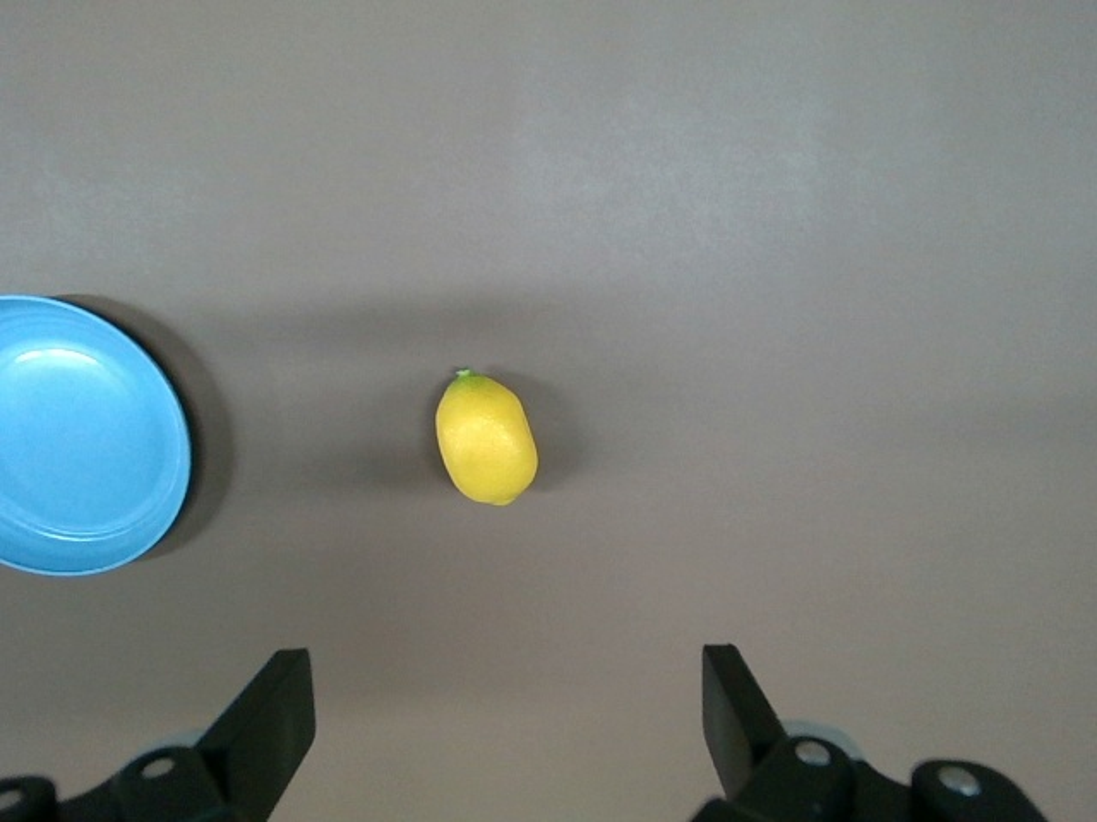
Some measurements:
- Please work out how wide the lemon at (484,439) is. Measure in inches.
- Close to 2.4 inches.
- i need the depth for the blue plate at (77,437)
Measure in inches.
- I'd estimate 18.2 inches.
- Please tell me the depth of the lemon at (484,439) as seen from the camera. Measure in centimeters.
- I'd estimate 41.5 centimeters.
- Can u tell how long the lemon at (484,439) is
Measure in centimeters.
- Roughly 9.4 centimeters at its longest.
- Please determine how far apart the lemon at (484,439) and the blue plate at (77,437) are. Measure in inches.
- Somewhere around 11.6 inches.
